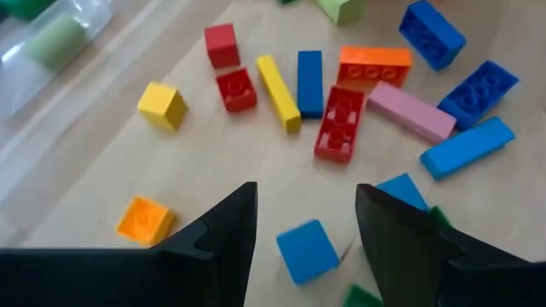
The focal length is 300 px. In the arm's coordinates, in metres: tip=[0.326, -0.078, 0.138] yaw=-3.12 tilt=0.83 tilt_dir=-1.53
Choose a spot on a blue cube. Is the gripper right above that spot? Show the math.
Blue cube: pixel (307, 250)
Where the gripper would land: (292, 238)
Offset right in the image ~ 0.009 m
Offset up in the image ~ -0.007 m
Image right, in the arm's axes = (cos(yaw), sin(yaw)) = (cos(-3.12), sin(-3.12)) = (-1.000, -0.022)
Image up, in the arm's axes = (-sin(yaw), cos(yaw)) = (0.022, -1.000)
Move = offset right * image right + offset up * image up = 0.009 * (-1.000, -0.022) + (-0.007) * (0.022, -1.000) = (-0.009, 0.007) m
Target = tip + move = (0.326, -0.078) + (-0.009, 0.007) = (0.317, -0.071) m
Distance to move = sqrt((-0.009)**2 + 0.007**2) = 0.011 m
Lined up (within 0.02 m)? 0.011 < 0.02, so yes
